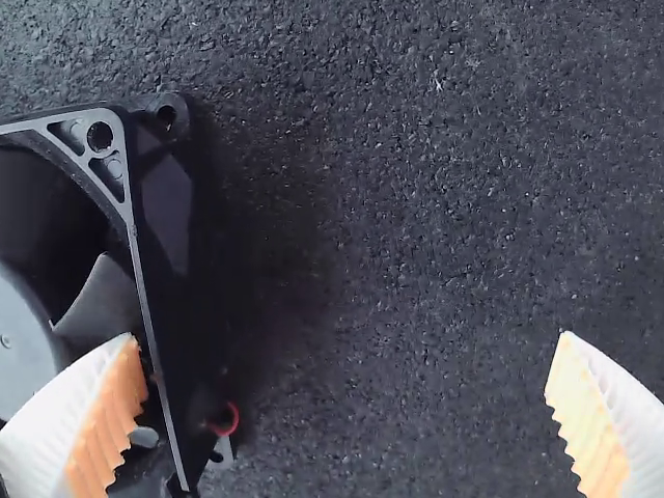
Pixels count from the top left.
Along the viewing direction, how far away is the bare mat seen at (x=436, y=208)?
0.111 m.
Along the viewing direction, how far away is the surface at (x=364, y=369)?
0.126 m.
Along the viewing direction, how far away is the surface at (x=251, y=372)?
0.129 m.
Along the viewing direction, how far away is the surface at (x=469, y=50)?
0.099 m.
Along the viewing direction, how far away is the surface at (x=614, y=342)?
0.117 m.
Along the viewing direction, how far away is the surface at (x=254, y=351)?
0.127 m.
